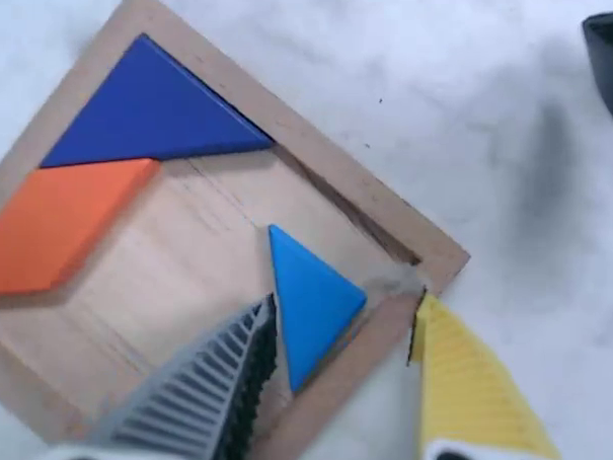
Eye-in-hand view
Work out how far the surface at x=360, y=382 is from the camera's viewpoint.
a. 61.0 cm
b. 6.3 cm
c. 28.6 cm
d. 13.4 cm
d. 13.4 cm

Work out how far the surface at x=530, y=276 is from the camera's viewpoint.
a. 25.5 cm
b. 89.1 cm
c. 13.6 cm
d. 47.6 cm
c. 13.6 cm

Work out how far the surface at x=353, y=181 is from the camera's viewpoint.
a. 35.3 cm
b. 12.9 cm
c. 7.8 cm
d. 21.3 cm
b. 12.9 cm

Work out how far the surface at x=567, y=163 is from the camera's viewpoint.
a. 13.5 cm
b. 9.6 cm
a. 13.5 cm

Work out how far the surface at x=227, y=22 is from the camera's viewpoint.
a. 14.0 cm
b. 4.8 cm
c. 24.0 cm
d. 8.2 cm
a. 14.0 cm

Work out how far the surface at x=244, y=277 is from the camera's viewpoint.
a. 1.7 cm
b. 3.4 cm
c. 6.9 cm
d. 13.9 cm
d. 13.9 cm

